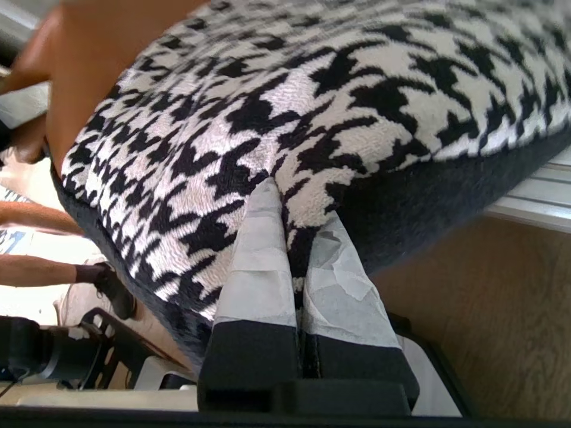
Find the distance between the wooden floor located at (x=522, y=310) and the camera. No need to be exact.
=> 69 centimetres
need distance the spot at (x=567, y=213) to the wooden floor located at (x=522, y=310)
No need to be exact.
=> 18 centimetres
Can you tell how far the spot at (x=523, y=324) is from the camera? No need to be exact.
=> 69 centimetres
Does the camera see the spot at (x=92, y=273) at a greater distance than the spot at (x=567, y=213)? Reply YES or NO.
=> YES
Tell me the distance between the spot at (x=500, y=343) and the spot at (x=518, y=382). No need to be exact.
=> 6 centimetres
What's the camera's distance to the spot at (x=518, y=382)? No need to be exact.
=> 67 centimetres
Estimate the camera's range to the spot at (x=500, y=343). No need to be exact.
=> 70 centimetres
